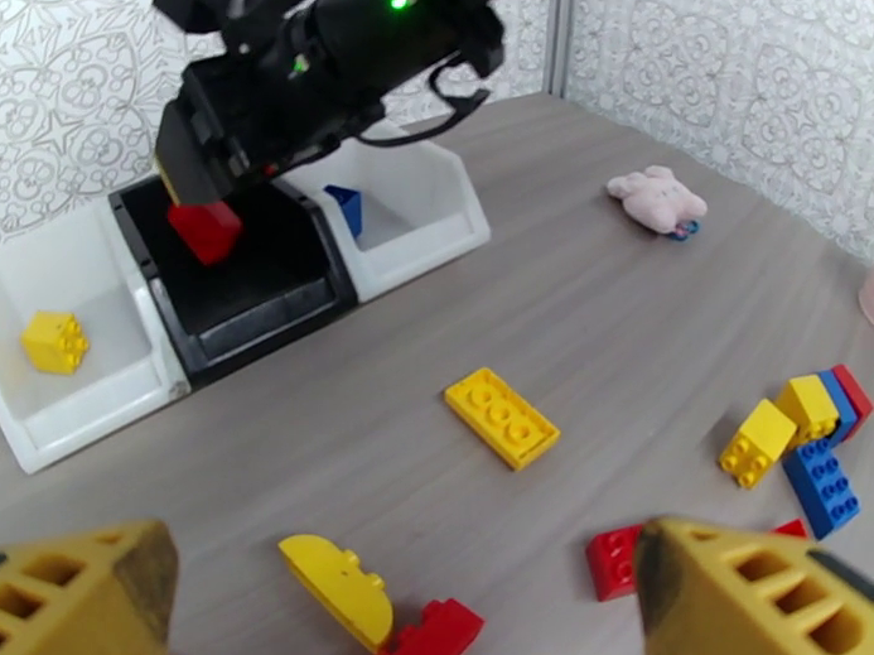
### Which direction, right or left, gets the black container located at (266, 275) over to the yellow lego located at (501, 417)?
right

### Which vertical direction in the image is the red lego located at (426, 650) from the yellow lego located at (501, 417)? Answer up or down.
down

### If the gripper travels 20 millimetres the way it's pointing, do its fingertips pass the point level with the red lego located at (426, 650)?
No

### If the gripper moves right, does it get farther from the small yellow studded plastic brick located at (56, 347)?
Yes

